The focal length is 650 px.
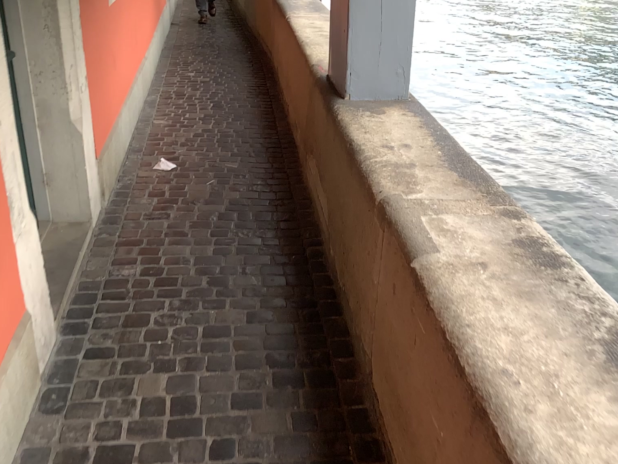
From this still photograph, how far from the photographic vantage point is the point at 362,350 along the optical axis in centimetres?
217

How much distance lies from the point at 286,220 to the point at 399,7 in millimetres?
1135

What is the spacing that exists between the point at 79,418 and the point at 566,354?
4.51 ft

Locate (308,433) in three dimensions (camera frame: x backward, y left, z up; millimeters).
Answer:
(-1897, 2, -586)

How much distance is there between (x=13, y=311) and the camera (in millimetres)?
1789

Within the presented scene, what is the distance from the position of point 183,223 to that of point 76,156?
570 mm

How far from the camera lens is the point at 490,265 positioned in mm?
1564

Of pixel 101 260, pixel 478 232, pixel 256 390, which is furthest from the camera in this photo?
pixel 101 260

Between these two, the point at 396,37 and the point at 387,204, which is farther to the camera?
the point at 396,37

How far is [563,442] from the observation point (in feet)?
3.41

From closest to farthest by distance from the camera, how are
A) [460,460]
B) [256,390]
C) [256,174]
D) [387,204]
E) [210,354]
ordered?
1. [460,460]
2. [387,204]
3. [256,390]
4. [210,354]
5. [256,174]

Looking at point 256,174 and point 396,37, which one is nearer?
point 396,37

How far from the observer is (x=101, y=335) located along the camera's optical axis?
228 cm

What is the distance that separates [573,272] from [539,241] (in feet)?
0.61

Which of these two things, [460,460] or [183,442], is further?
[183,442]

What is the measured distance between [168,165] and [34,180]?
1175 mm

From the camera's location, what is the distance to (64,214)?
2.99 metres

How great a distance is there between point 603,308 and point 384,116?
1.39m

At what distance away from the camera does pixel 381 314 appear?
1.93 metres

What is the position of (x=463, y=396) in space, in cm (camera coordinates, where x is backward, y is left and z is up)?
(-123, -29, -31)

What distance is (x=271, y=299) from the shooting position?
2545 mm

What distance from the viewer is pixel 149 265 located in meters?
2.74

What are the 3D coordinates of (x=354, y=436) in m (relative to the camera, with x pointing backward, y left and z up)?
(-1.89, -0.13, -0.59)
